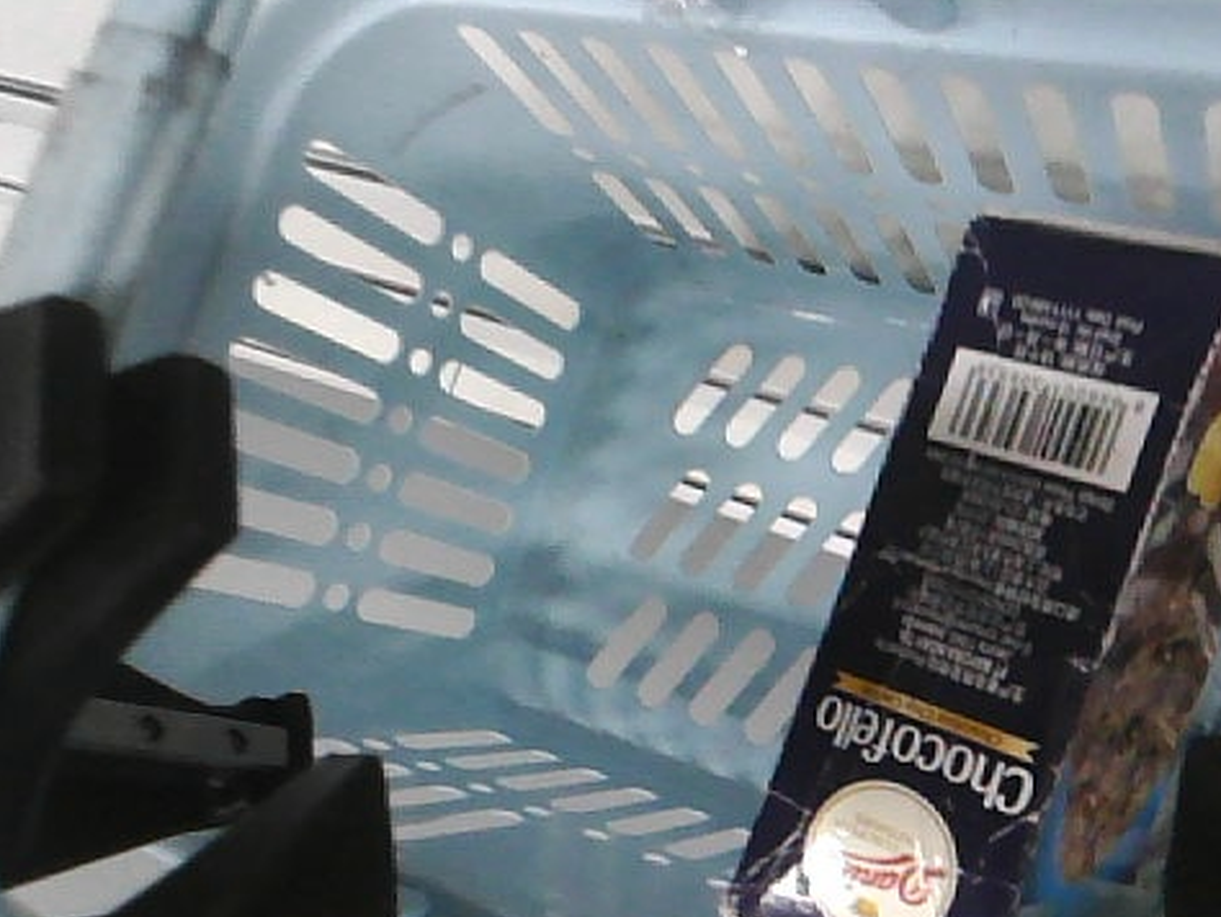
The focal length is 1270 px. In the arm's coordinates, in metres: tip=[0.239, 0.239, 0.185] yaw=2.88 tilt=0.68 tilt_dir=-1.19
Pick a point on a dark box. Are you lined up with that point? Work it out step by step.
Dark box: pixel (956, 848)
Going straight down, the gripper lands at: (973, 812)
Offset right in the picture ≈ -0.002 m
Offset up in the picture ≈ -0.005 m
Picture right, in the arm's axes = (cos(yaw), sin(yaw)) = (cos(2.88), sin(2.88)) = (-0.966, 0.259)
Picture up, in the arm's axes = (-sin(yaw), cos(yaw)) = (-0.259, -0.966)
Move = offset right · picture right + offset up · picture up = -0.002 · (-0.966, 0.259) + (-0.005) · (-0.259, -0.966) = (0.003, 0.004) m
New position = tip + move = (0.239, 0.239) + (0.003, 0.004) = (0.242, 0.243) m
Length of the move = √(0.003² + 0.004²) = 0.005 m
Lined up (within 0.02 m)? 0.005 < 0.02, so yes
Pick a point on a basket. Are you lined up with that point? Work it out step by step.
Basket: pixel (560, 261)
Going straight down, the gripper lands at: (973, 812)
Offset right in the picture ≈ -0.163 m
Offset up in the picture ≈ 0.152 m
Picture right, in the arm's axes = (cos(yaw), sin(yaw)) = (cos(2.88), sin(2.88)) = (-0.966, 0.259)
Picture up, in the arm's axes = (-sin(yaw), cos(yaw)) = (-0.259, -0.966)
Move = offset right · picture right + offset up · picture up = -0.163 · (-0.966, 0.259) + 0.152 · (-0.259, -0.966) = (0.118, -0.189) m
New position = tip + move = (0.239, 0.239) + (0.118, -0.189) = (0.357, 0.050) m
Length of the move = √(0.118² + (-0.189)²) = 0.223 m
Lined up (within 0.02 m)? 0.223 ≥ 0.02, so no
